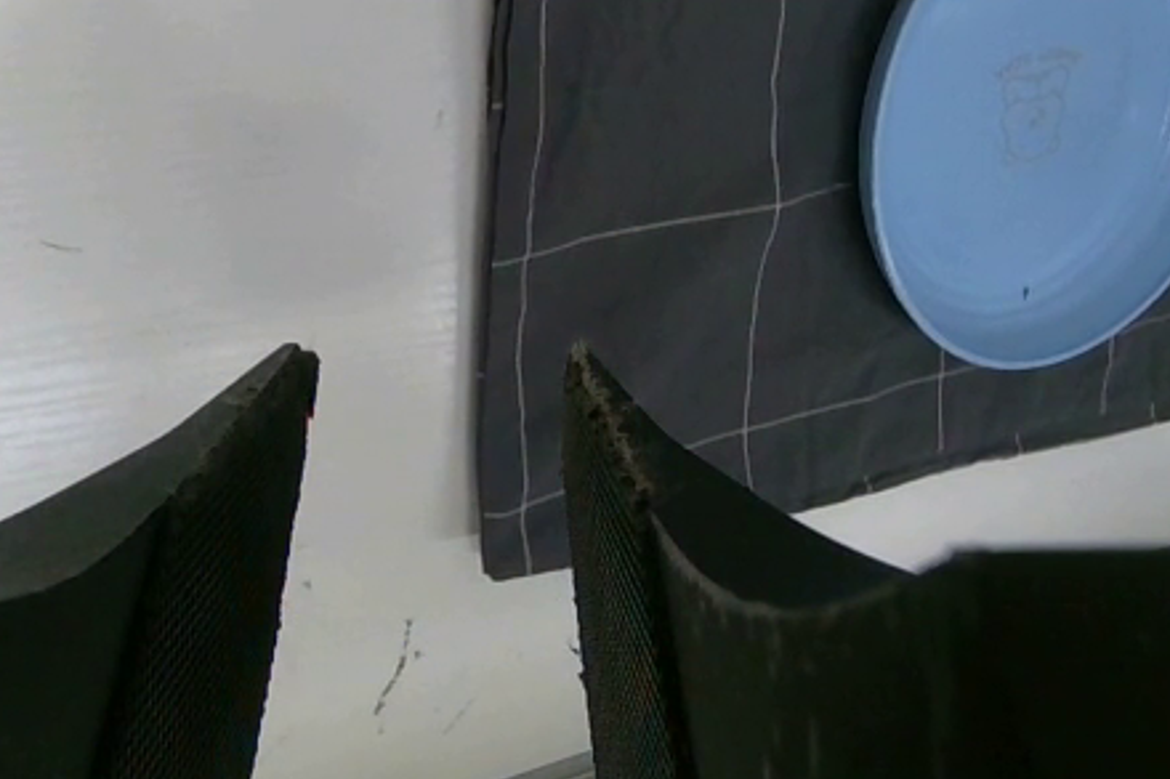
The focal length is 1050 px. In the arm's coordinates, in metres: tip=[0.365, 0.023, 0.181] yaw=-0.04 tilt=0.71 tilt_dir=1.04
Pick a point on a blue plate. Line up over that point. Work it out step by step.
Blue plate: pixel (1059, 123)
Going straight down, the gripper lands at: (233, 158)
Gap right in the image: about 0.323 m
Gap up in the image: about -0.005 m (measured parallel to the ground, though from here the point appears above the landing spot)
Image right, in the arm's axes = (cos(yaw), sin(yaw)) = (cos(-0.04), sin(-0.04)) = (0.999, -0.040)
Image up, in the arm's axes = (-sin(yaw), cos(yaw)) = (0.040, 0.999)
Move = gap right * image right + gap up * image up = 0.323 * (0.999, -0.040) + (-0.005) * (0.040, 0.999) = (0.322, -0.018) m
Goal = tip + move = (0.365, 0.023) + (0.322, -0.018) = (0.687, 0.005) m
Distance to move = sqrt(0.322^2 + (-0.018)^2) = 0.323 m
Lined up before the move (within 0.02 m)? 0.323 >= 0.02, so no
